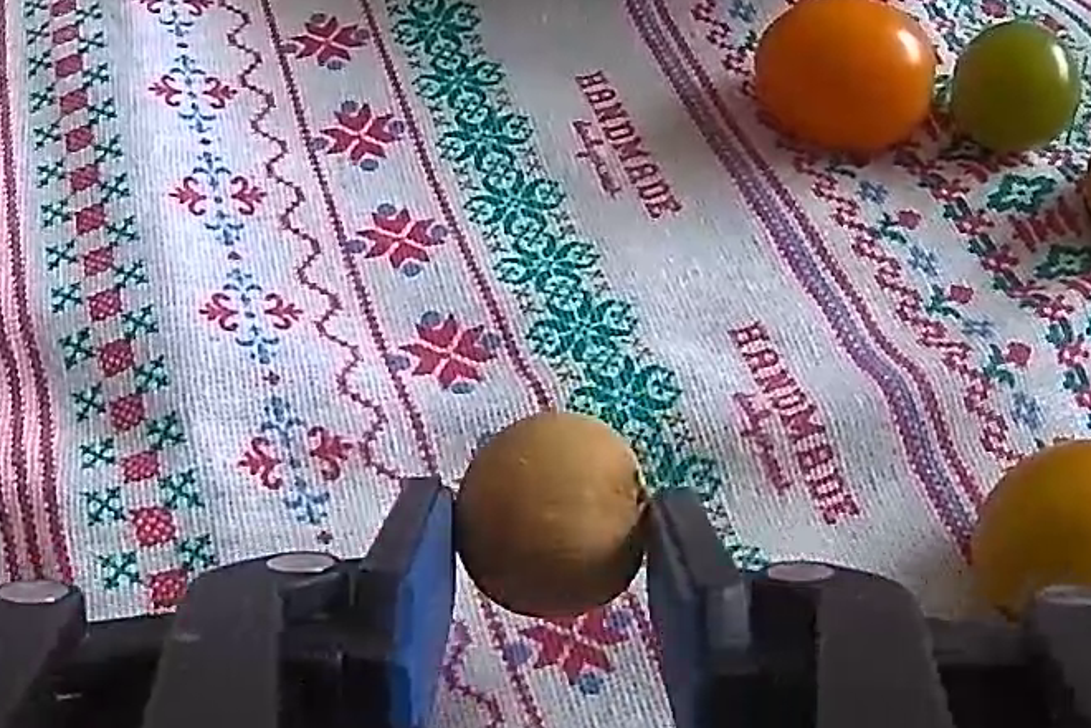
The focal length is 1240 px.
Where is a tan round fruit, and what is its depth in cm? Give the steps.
Pixel: (551, 533)
Edge pixels: (547, 412), (547, 617)
Span in pixels = 617 - 412 = 205 px
Physical span ≈ 2.6 cm
Depth = focal length × physical span / span in pixels = 1240 × 2.6 / 205 = 15.7 cm
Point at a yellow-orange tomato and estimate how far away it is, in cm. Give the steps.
Pixel: (845, 71)
Edge pixels: (754, 57), (933, 89)
Span in pixels = √((933 - 754)² + (89 - 57)²) = 182 px
Physical span ≈ 3.6 cm
Depth = focal length × physical span / span in pixels = 1240 × 3.6 / 182 = 24.5 cm
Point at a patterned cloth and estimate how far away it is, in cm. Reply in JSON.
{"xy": [65, 131], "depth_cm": 23.6}
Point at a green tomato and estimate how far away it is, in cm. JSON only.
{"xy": [1019, 78], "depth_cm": 23.0}
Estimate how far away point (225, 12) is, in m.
0.264
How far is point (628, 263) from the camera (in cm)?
22.4
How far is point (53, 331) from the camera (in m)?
0.206
